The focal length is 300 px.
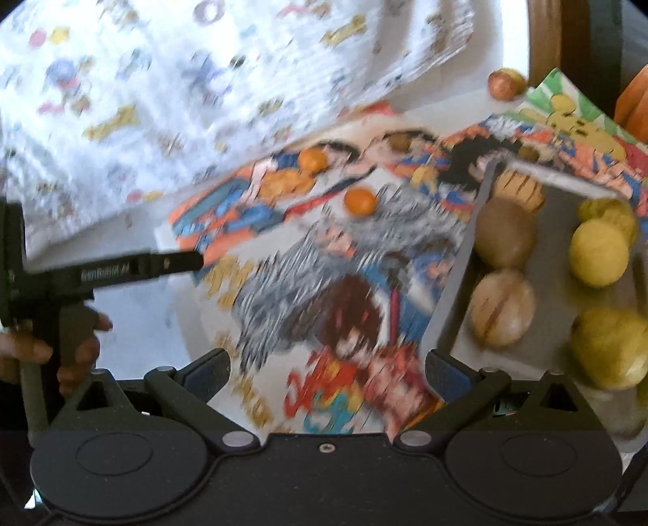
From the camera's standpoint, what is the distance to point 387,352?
20.4cm

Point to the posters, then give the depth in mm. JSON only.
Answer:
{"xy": [324, 283], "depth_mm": 247}

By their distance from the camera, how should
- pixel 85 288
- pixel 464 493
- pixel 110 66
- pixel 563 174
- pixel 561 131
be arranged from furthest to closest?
pixel 561 131 > pixel 563 174 > pixel 110 66 > pixel 85 288 > pixel 464 493

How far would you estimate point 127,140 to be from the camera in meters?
0.272

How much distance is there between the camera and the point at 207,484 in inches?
1.63

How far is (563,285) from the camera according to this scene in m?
0.198

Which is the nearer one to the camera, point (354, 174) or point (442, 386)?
point (442, 386)

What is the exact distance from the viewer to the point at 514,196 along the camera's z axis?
0.742 feet

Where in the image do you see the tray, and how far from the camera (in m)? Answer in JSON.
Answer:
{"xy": [450, 312], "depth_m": 0.202}

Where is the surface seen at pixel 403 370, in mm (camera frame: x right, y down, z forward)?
(52, 63, 195)

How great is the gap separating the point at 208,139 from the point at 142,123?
0.087m

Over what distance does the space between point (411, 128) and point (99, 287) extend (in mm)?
438

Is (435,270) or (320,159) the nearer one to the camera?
(435,270)

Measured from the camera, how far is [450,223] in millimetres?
269

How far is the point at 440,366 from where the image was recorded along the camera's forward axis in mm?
107

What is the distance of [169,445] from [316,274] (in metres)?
0.212

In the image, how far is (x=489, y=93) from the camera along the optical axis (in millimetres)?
460

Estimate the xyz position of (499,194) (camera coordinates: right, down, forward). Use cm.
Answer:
(15.9, -7.7, 23.9)

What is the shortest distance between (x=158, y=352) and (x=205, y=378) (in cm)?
19.5
